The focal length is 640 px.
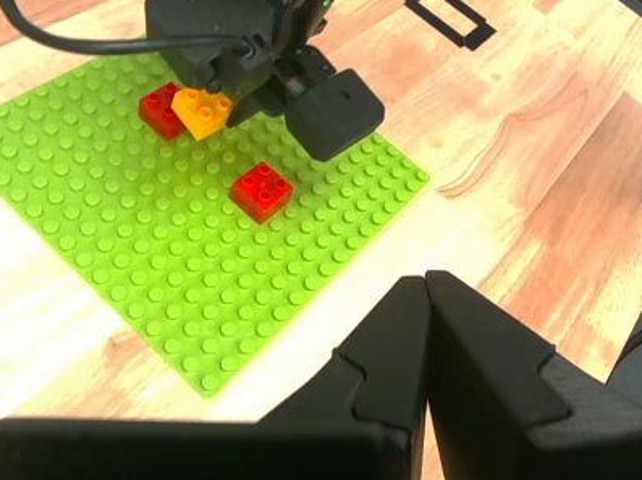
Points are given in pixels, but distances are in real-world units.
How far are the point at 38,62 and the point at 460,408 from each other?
0.49m

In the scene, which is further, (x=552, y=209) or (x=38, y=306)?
(x=552, y=209)

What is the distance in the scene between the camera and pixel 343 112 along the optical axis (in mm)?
369

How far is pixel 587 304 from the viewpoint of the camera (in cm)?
50.1

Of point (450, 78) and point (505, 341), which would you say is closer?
point (505, 341)

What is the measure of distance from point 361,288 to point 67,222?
201 mm

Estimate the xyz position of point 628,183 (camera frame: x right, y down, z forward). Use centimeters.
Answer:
(29.2, -5.3, 58.3)

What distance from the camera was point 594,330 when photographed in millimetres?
490

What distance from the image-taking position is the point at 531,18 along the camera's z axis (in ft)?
2.24

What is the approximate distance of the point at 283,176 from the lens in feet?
1.59

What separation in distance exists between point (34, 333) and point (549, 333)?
1.150ft

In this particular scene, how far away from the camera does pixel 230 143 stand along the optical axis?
1.608 ft

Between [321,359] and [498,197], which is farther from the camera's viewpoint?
[498,197]

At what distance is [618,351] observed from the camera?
1.589 feet

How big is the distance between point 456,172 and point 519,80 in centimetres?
15.9

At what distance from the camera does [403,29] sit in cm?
61.6

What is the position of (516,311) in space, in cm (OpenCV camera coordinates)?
(14.8, 5.4, 47.9)

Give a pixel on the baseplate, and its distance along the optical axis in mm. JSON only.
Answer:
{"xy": [143, 233], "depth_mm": 433}
